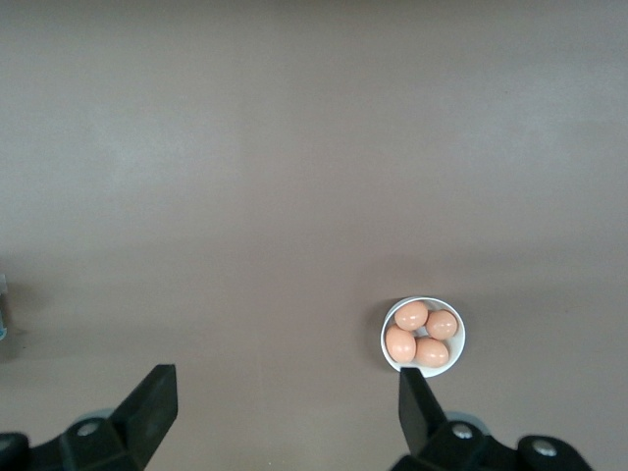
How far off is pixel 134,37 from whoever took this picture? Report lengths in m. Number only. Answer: 0.518
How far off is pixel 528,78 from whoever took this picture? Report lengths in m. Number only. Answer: 0.520
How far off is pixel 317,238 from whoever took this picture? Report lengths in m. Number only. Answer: 0.553
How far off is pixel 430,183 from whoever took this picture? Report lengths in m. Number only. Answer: 0.540
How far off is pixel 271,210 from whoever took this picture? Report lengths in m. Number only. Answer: 0.548
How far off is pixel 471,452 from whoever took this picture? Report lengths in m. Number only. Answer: 0.096
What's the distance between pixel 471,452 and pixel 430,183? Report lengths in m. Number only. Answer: 0.480
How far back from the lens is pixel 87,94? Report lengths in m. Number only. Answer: 0.529
